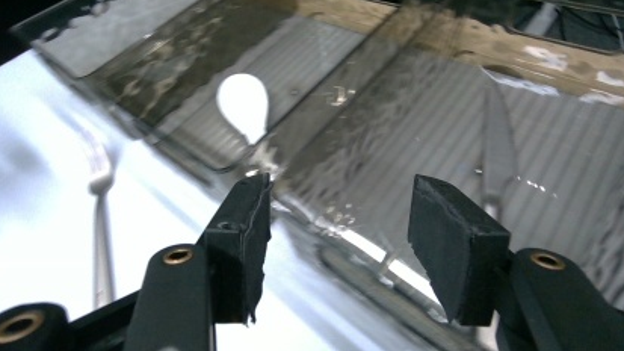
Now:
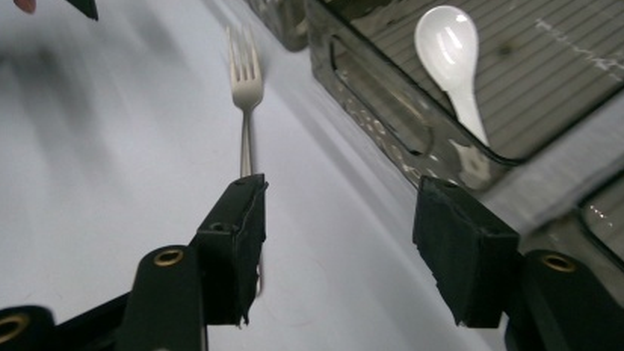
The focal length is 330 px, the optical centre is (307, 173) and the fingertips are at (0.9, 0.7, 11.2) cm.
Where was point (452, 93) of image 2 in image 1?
[247, 134]
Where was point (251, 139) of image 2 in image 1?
[105, 217]
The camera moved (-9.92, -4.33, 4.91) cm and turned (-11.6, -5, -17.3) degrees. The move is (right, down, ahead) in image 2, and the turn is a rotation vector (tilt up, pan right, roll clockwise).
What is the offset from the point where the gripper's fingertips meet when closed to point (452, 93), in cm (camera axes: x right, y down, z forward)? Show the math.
Match in image 1: (247, 134)
Lens distortion: small
Without the rotation = (247, 134) rotated by (11.6, 5, 17.3) degrees = (299, 53)
Shift in x = 299 - 452 = -153 px
Pixels from centre = 299 - 307 = -8 px
Depth = (focal length * move right - pixels from centre * move ahead) / shift = (330 * (-9.92) - (-8) * 4.91) / (-153) = (-3273.6 - (-39.28)) / (-153) = -3234.32 / (-153) = 21.1 cm
Right of the camera = (x - centre x) * depth / focal length = (452 - 307) * 21.1 / 330 = 9.3 cm
Down from the camera = (y - centre y) * depth / focal length = (93 - 173) * 21.1 / 330 = -5.1 cm
Offset = (right, down, depth) - fingertips = (9.3, -5.1, 21.1) - (0.9, 0.7, 11.2) = (8.4, -5.8, 9.9) cm
Between the fingers? no
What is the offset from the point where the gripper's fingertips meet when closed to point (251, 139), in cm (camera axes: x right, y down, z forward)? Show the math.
Match in image 1: (105, 217)
Lens distortion: small
Without the rotation = (105, 217) rotated by (11.6, 5, 17.3) degrees = (146, 95)
Shift in x = 146 - 251 = -105 px
Pixels from centre = 146 - 307 = -161 px
Depth = (focal length * move right - pixels from centre * move ahead) / shift = (330 * (-9.92) - (-161) * 4.91) / (-105) = (-3273.6 - (-790.51)) / (-105) = -2483.09 / (-105) = 23.6 cm
Right of the camera = (x - centre x) * depth / focal length = (251 - 307) * 23.6 / 330 = -4.0 cm
Down from the camera = (y - centre y) * depth / focal length = (139 - 173) * 23.6 / 330 = -2.4 cm
Offset = (right, down, depth) - fingertips = (-4.0, -2.4, 23.6) - (0.9, 0.7, 11.2) = (-4.9, -3.1, 12.4) cm
Between the fingers? no
